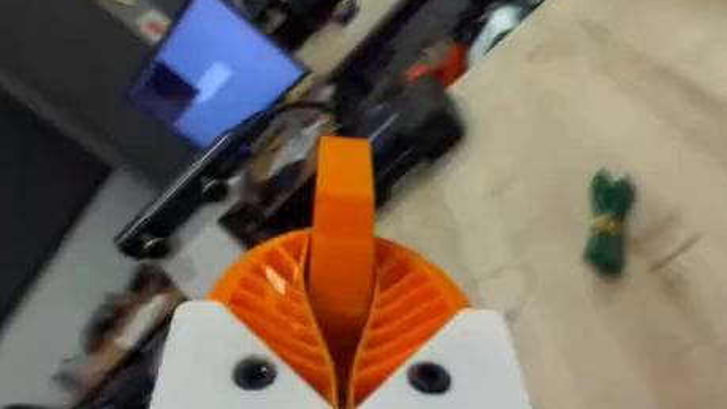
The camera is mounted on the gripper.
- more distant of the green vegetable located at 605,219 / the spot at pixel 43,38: The spot at pixel 43,38
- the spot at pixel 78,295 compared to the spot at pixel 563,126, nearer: The spot at pixel 563,126
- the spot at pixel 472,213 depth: 0.69 metres
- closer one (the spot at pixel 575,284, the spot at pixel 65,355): The spot at pixel 575,284
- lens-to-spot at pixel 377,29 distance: 2.34 metres
